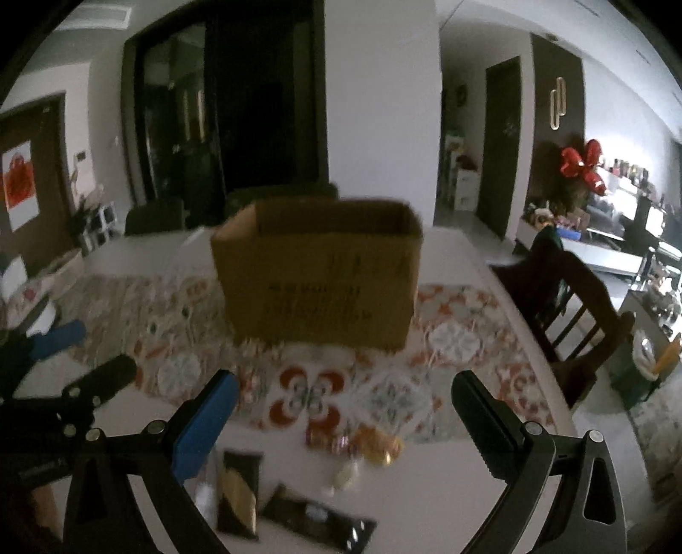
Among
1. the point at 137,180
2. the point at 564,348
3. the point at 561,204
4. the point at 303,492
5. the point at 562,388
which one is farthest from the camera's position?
the point at 561,204

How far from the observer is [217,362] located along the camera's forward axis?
1.003 feet

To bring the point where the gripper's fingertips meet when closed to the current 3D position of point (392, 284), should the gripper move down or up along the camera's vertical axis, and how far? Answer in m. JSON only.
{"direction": "up", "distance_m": 0.046}

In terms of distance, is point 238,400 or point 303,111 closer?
point 238,400

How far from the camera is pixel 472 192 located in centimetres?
302.2

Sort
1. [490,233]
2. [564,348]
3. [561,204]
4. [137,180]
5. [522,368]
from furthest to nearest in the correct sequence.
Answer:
[490,233]
[561,204]
[137,180]
[564,348]
[522,368]

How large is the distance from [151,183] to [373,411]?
2.141 metres

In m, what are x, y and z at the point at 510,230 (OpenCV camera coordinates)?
(1.691, -0.641, 2.248)

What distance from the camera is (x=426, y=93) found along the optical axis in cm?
101.7

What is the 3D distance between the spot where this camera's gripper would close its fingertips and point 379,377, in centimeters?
17.6

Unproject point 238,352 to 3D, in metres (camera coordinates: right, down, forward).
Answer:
(-0.141, 0.078, 0.323)

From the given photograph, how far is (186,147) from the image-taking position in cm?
134.4

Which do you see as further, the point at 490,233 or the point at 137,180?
the point at 490,233

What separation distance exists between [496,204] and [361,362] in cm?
304.7

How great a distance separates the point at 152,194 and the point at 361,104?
64.22 inches

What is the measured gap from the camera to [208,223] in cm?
166.3

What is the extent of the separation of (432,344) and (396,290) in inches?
4.34

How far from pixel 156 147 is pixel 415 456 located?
86.47 inches

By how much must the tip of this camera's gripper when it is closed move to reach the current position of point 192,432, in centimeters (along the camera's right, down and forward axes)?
(-5.1, 0.9, -6.3)

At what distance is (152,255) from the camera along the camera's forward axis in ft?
2.006

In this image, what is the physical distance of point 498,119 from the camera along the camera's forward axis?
2163mm

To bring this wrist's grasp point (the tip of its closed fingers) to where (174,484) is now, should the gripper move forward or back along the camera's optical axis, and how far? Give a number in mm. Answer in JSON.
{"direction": "back", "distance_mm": 87}

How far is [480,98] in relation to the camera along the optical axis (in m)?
2.405

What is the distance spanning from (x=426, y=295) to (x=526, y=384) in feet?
0.706

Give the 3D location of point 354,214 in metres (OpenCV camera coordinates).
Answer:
(0.013, -0.114, 0.370)

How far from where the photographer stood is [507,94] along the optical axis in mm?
1813
